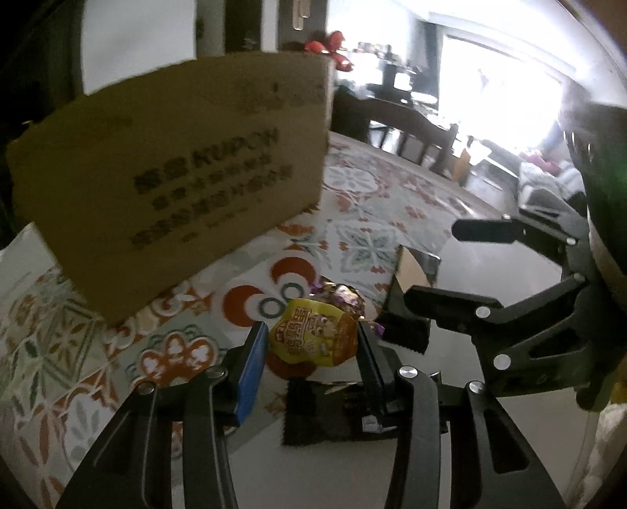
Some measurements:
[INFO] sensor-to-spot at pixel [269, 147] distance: 15.5 cm
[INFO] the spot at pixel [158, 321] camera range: 14.5 cm
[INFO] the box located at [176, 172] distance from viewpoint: 11.6 cm
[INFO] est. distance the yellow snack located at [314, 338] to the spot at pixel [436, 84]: 427.5 cm
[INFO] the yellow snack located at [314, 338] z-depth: 11.2 cm
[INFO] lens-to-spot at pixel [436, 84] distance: 257.8 cm
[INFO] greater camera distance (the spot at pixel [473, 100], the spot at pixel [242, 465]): the spot at pixel [473, 100]
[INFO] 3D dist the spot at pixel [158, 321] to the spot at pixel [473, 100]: 421.8 cm
